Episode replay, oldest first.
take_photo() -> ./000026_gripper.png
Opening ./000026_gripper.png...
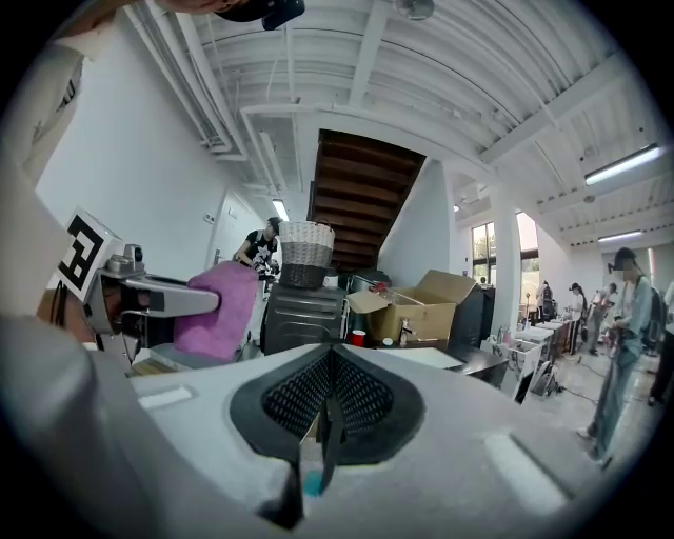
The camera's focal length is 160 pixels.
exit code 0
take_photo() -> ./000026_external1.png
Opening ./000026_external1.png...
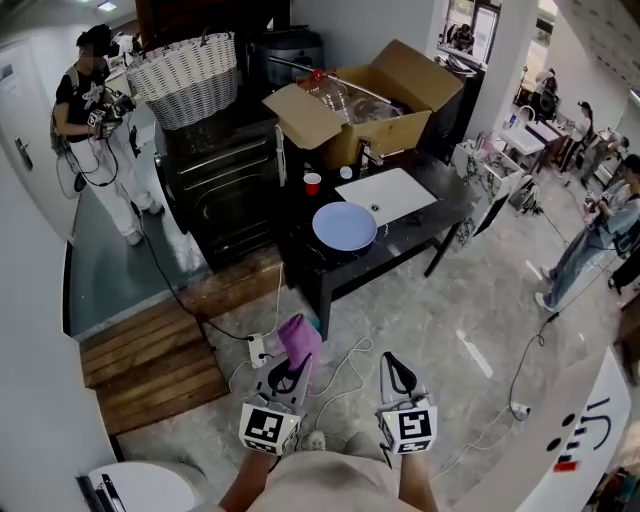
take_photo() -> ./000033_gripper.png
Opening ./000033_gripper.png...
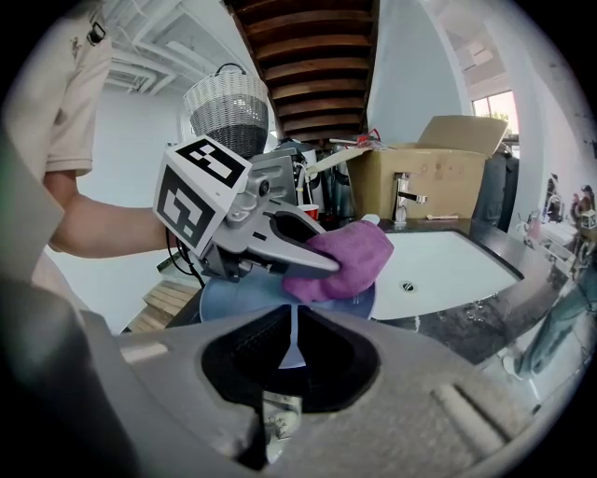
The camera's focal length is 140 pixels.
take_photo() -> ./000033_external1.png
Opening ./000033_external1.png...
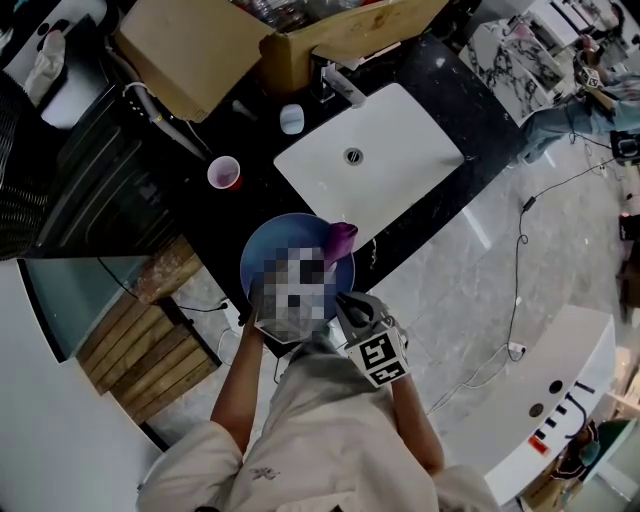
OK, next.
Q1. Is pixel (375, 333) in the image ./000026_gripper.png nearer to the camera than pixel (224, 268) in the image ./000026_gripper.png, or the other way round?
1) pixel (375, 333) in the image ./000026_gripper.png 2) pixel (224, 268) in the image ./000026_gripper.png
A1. 2

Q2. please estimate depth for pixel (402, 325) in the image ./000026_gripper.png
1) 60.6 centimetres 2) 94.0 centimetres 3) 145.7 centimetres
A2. 2

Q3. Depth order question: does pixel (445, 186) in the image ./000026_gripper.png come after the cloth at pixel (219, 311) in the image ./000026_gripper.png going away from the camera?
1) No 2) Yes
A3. 2

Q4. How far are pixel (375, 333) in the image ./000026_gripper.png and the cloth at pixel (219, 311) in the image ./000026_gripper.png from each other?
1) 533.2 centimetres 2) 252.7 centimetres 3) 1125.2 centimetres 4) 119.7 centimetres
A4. 4

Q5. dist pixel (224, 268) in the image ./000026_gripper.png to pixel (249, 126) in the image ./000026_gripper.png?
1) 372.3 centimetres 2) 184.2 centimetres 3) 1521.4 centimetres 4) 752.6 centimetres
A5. 2

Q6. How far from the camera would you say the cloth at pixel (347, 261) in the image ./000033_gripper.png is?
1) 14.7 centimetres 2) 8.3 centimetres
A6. 1

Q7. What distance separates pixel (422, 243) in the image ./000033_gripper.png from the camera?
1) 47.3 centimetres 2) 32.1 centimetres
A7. 2

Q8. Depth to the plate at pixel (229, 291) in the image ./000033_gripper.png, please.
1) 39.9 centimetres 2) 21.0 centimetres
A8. 2

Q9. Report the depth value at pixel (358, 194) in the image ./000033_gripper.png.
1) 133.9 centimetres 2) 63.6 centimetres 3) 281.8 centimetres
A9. 2

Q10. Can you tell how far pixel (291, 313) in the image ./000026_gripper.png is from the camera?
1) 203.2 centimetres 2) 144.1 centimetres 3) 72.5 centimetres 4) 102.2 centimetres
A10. 4

